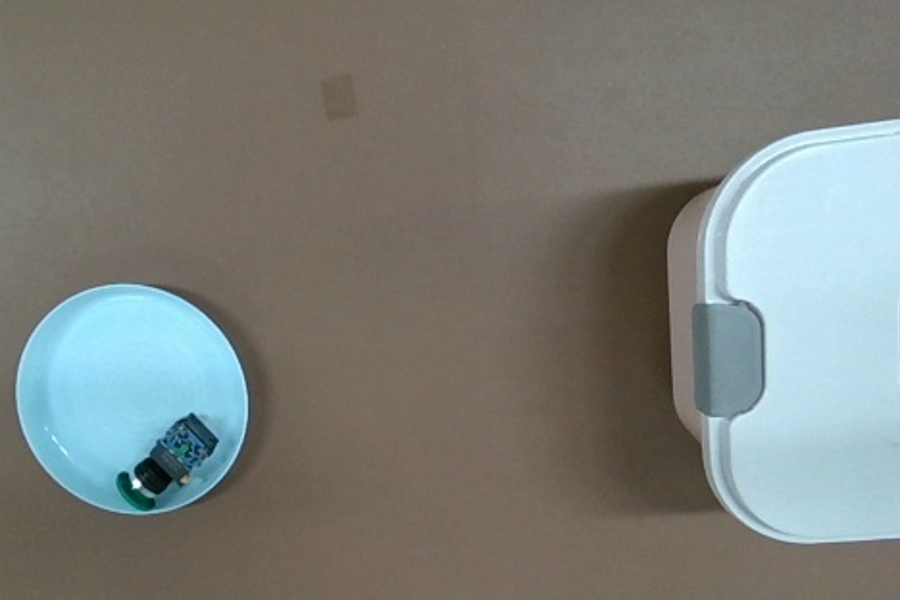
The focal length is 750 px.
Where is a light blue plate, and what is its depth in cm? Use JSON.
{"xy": [124, 360], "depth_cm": 59.0}
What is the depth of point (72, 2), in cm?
54.7
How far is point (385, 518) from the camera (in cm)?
60.3
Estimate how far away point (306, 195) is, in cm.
56.2
